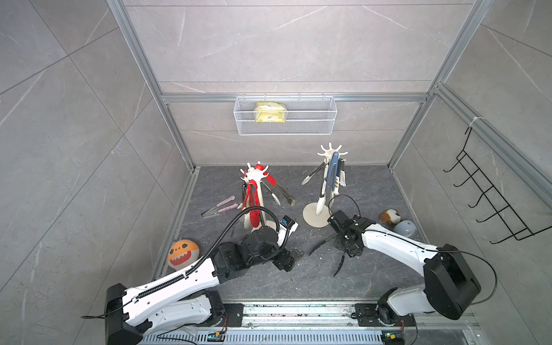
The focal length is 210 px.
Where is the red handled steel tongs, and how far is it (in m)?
(273, 182), 0.750 m
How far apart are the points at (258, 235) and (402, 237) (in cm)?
36.5
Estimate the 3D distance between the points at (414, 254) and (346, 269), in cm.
42.7
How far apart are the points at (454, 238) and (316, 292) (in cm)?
60.1
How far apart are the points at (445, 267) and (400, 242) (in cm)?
10.4
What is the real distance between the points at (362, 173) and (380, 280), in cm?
57.9
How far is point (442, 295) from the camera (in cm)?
43.0
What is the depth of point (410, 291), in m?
0.56
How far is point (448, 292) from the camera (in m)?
0.42
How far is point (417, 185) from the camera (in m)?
1.09
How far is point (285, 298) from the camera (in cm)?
79.8
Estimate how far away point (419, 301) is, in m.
0.52
